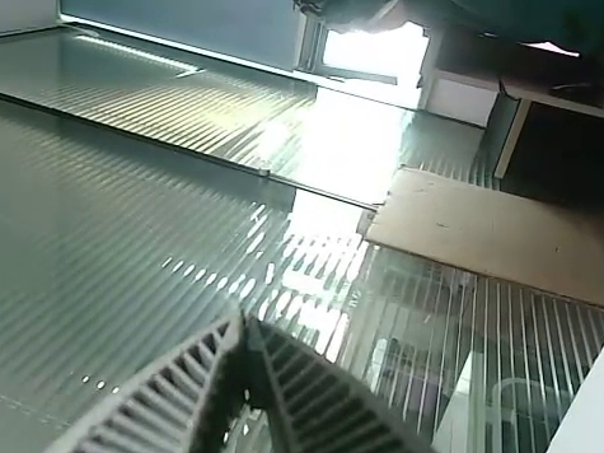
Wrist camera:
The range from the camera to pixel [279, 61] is 2.09 m.
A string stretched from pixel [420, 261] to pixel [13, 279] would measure 0.68 m.
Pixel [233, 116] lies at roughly 1.61 m from the camera.
